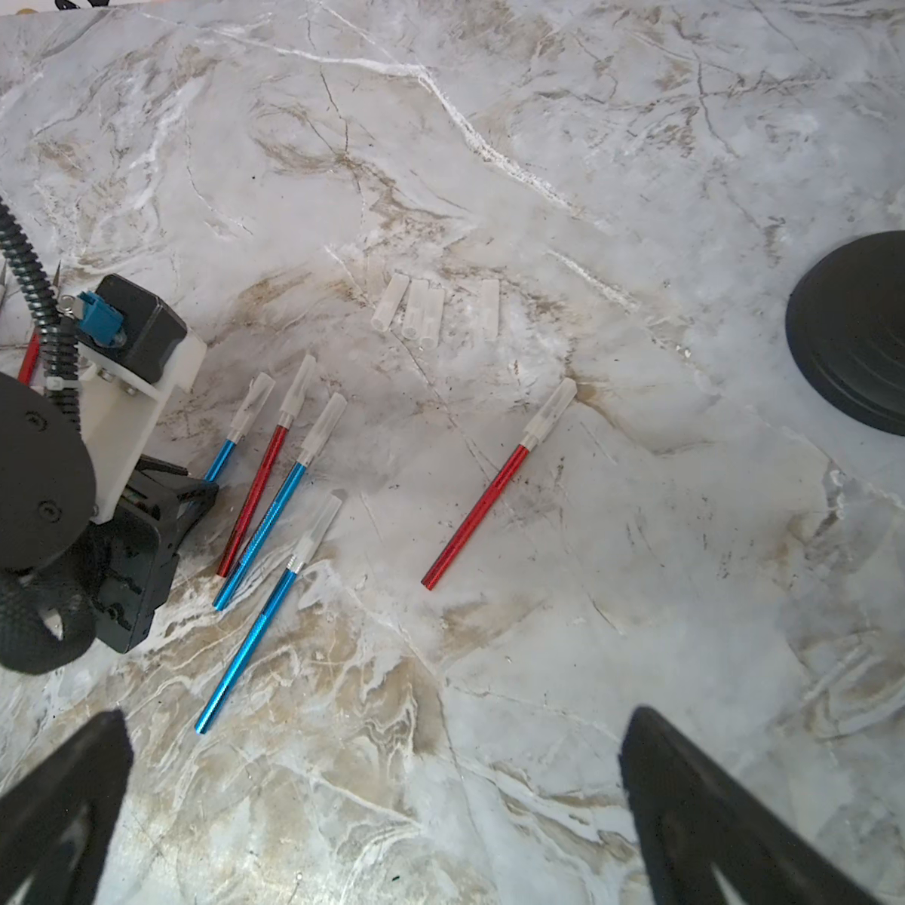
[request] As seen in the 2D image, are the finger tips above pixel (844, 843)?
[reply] yes
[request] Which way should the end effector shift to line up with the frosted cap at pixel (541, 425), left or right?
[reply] right
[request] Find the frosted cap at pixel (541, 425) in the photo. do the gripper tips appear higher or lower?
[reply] lower
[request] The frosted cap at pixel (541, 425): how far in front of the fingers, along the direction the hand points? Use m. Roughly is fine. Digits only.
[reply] 0.21
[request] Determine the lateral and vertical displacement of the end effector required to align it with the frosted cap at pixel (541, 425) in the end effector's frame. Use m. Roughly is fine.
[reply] 0.09 right, 0.03 down
